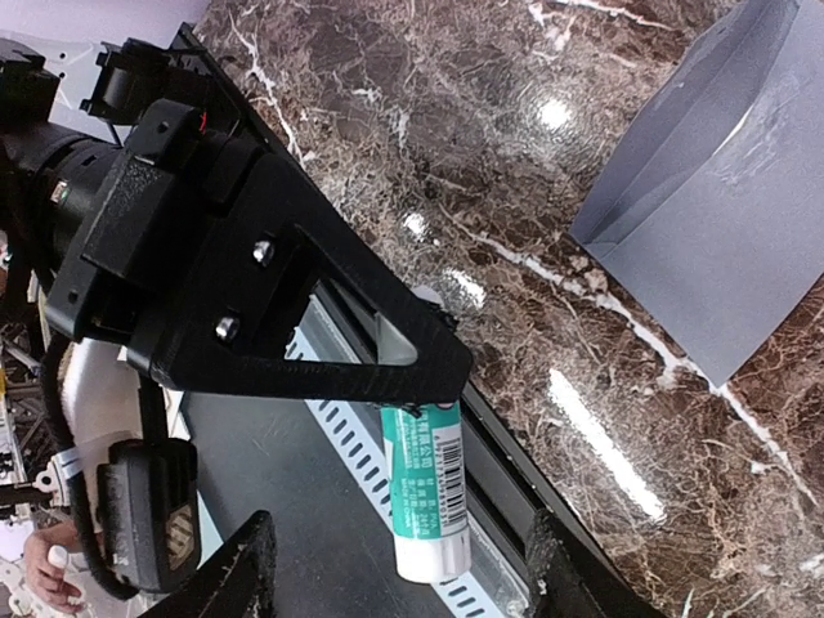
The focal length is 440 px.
> If this photo were printed on clear film and viewed from the front, would the small white cap near 435,560 be on the left or right of the envelope?
1: right
2: left
2: left
> Would a rightward sideways sweep of the gripper, in the camera's view, be the direction that could clip the envelope?
1: yes
2: no
1: yes
> If this were one lens of a stereo pair, which would show the smaller disparity between left and right images: the envelope or the small white cap near 435,560?
1: the envelope
2: the small white cap
1: the envelope
